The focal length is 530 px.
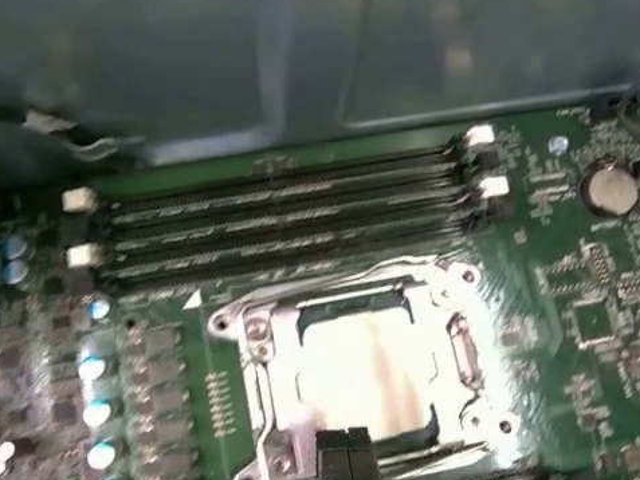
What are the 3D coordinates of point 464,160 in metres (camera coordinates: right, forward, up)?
(0.055, 0.203, 0.030)

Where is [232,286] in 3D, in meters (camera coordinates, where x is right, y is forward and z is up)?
(-0.032, 0.196, -0.017)

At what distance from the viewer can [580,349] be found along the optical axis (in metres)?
0.20

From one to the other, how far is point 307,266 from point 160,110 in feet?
0.25

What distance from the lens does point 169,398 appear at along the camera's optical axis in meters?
0.18

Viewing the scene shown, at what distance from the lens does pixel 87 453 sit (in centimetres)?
17.8

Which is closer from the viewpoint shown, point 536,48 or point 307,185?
point 536,48

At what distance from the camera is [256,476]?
0.590ft

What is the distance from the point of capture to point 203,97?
169 millimetres

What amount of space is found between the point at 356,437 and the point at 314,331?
47 mm

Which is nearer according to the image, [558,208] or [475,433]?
[475,433]

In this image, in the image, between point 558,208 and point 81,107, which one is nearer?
point 81,107

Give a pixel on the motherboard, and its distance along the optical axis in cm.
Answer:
(585, 321), 20.5 cm

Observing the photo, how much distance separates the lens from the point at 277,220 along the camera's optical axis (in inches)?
7.94

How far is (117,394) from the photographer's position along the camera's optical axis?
0.18 m

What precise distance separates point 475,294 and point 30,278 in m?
0.16

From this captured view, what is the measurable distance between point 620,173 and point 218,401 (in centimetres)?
18.0

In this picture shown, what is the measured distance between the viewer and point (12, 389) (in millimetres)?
181
